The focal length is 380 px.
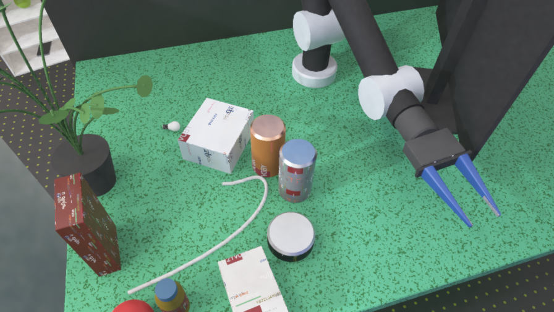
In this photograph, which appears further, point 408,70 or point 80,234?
point 408,70

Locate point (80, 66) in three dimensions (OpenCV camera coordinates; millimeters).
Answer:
(-509, -232, 977)

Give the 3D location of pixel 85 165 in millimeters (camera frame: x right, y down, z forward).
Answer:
(-341, 17, 669)

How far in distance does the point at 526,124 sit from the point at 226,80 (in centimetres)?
72.4

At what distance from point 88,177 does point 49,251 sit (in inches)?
31.25

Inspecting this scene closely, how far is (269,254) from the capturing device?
66.7 centimetres

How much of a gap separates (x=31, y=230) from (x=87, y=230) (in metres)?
0.836

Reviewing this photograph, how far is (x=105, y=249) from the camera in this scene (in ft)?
1.903

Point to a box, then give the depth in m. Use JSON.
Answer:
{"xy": [216, 135], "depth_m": 0.754}

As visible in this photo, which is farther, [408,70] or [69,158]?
[408,70]

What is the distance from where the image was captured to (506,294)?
1.419 m

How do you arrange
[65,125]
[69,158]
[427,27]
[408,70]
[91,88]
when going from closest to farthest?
[65,125], [69,158], [408,70], [91,88], [427,27]

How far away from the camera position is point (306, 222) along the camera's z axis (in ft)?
2.193

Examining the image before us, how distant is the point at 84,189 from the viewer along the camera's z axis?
55.8cm

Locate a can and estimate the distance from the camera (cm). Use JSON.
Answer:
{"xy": [290, 236], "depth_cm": 65.1}

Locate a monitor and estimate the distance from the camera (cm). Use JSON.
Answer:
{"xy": [484, 63], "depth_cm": 67.2}

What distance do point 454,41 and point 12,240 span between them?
48.70 inches

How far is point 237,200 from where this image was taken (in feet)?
2.411

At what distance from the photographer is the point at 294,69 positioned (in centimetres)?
94.0

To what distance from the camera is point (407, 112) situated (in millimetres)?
688
